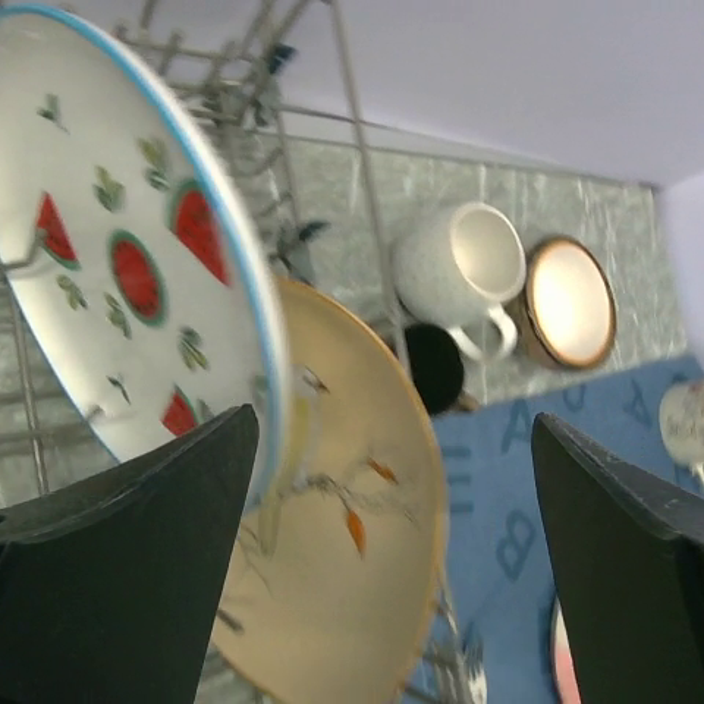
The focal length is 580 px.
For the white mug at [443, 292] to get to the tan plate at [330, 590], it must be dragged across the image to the left.
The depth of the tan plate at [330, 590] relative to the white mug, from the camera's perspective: closer.
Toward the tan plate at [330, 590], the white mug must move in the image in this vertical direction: down.
